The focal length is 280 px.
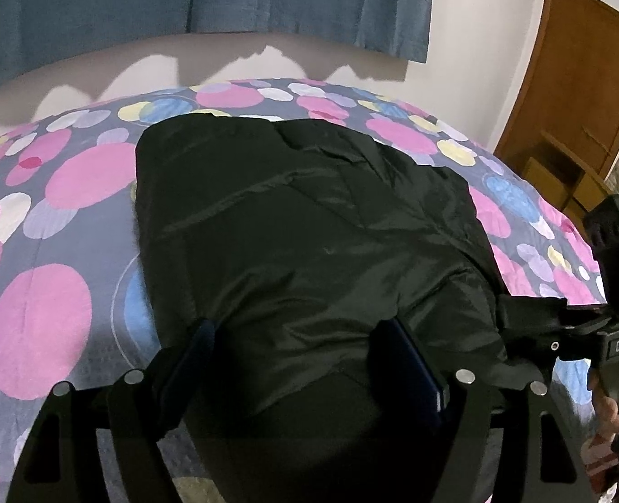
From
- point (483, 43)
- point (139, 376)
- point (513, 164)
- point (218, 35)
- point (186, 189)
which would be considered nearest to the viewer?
point (139, 376)

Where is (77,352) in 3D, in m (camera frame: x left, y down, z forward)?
(0.161, 0.071, 0.137)

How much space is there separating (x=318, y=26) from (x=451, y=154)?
0.49 m

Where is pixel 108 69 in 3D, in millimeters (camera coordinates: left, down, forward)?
(487, -447, 447)

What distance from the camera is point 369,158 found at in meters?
0.20

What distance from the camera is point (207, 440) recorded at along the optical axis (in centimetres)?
9.2

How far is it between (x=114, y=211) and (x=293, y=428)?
0.884 ft

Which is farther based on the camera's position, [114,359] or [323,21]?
[323,21]

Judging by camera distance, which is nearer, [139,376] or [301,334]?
[139,376]

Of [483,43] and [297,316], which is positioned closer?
[297,316]

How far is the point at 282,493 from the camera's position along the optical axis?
7.1cm

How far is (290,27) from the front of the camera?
57.4cm

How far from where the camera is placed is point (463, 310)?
5.08 inches

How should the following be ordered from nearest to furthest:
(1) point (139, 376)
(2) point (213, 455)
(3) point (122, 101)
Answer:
(1) point (139, 376), (2) point (213, 455), (3) point (122, 101)

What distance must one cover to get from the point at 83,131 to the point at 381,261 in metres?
0.51

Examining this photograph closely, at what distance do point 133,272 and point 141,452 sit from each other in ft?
0.62

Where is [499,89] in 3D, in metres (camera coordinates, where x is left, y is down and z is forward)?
(-1.224, -1.029, 1.276)

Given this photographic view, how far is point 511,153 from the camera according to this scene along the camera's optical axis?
147.3cm

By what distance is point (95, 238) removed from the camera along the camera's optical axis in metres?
0.21

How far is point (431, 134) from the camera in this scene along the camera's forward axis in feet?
1.92

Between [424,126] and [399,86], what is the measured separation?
497 mm

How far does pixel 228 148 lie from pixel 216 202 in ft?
0.19

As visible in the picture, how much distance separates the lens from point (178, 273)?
0.448ft
